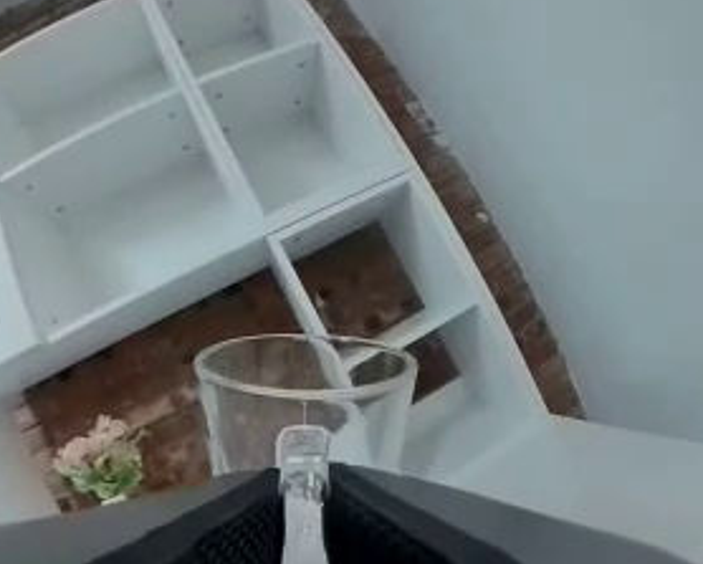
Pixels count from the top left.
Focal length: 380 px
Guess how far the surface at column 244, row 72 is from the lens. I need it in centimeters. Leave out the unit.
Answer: 66.1
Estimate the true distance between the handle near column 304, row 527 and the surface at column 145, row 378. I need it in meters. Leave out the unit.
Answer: 0.864
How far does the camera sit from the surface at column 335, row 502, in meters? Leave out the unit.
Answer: 0.097
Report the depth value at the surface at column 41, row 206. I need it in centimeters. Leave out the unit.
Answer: 65.4
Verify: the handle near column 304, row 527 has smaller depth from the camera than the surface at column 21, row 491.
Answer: yes
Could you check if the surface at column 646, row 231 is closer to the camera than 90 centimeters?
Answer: yes
